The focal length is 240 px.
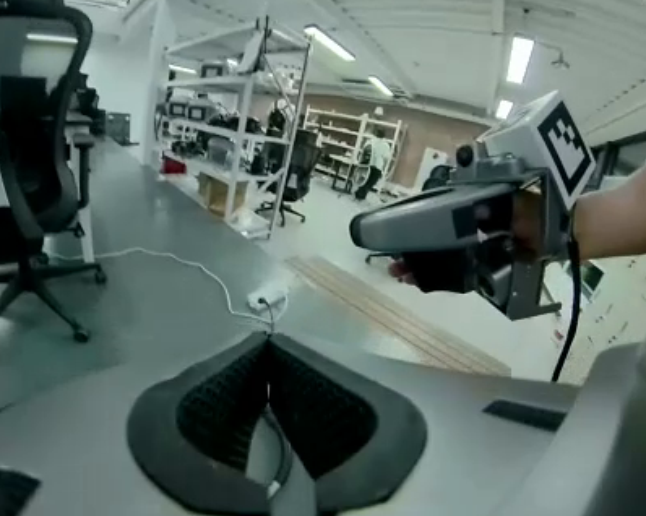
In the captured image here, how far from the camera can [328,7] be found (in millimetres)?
2076

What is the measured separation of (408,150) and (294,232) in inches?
178.62

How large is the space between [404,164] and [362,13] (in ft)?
13.045

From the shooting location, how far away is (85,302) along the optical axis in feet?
2.484

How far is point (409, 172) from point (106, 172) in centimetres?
625.9

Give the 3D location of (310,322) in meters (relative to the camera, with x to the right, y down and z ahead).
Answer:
(-0.053, 0.308, 1.189)

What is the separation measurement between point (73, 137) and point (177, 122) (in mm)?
1843

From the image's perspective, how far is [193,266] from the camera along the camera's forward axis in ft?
4.114

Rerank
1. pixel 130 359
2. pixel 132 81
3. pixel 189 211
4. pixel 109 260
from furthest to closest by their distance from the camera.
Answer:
pixel 132 81 → pixel 189 211 → pixel 109 260 → pixel 130 359

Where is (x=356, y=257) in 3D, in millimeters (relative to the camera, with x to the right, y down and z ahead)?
(354, -6, 2675)

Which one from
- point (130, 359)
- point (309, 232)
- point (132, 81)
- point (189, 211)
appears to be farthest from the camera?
point (132, 81)

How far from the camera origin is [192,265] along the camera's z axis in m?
1.263

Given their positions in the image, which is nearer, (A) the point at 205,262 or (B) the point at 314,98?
(A) the point at 205,262

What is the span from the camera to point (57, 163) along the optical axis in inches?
15.75

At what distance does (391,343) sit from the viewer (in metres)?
1.214

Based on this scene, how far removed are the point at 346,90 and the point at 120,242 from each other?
586.1 cm

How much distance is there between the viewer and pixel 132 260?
3.616 ft

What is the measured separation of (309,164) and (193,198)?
1.338 meters

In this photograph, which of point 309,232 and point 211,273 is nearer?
point 211,273

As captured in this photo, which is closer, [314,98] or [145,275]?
[145,275]

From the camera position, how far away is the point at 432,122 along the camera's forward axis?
5.338 m

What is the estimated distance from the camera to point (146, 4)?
6.112 feet

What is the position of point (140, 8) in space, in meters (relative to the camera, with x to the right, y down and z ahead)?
(-2.783, -4.080, 1.997)
